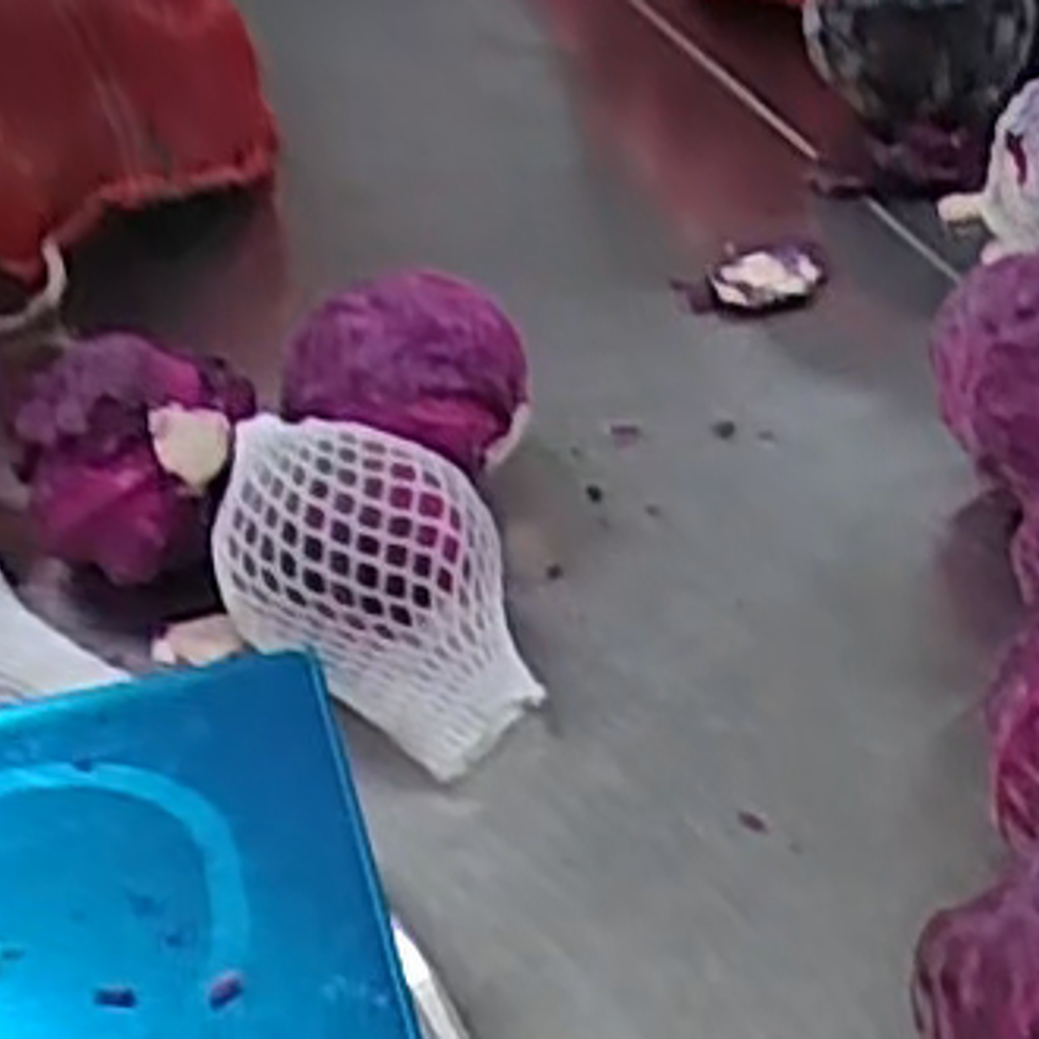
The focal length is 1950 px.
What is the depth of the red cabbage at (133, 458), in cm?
91.8
